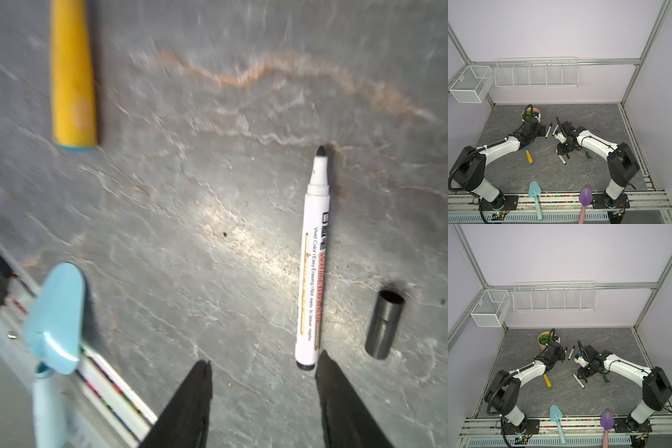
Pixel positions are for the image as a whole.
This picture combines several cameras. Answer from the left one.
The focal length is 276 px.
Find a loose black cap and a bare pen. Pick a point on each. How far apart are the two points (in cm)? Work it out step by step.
Loose black cap: at (385, 325), depth ≈ 14.8 cm
Bare pen: at (313, 259), depth ≈ 15.4 cm
Gap in the image plane ≈ 4.9 cm
Depth gap = 15.4 − 14.8 = 0.6 cm
Total distance = √(gap in the image plane² + depth gap²) = √(4.9² + 0.6²) = 4.9 cm
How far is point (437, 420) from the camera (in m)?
0.16
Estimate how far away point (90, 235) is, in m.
0.23
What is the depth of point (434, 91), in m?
0.13
